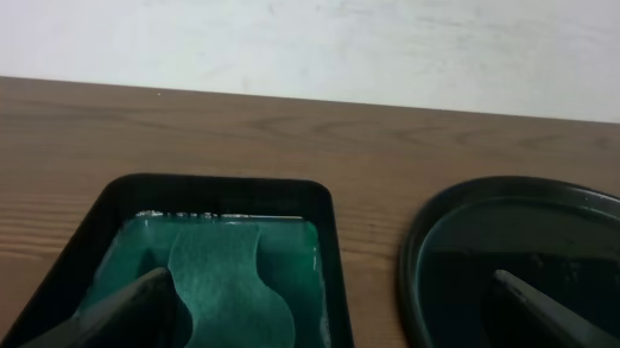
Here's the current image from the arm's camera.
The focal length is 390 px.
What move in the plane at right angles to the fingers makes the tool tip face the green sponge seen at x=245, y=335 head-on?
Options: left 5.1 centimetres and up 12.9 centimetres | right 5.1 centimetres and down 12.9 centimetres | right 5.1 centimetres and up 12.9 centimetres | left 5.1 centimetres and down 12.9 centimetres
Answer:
left 5.1 centimetres and down 12.9 centimetres
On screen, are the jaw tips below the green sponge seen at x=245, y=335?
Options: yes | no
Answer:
no
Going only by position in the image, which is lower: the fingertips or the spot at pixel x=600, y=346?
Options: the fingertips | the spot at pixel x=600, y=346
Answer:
the spot at pixel x=600, y=346
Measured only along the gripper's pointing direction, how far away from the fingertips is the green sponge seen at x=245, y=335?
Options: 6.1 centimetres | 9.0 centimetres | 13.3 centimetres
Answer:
9.0 centimetres
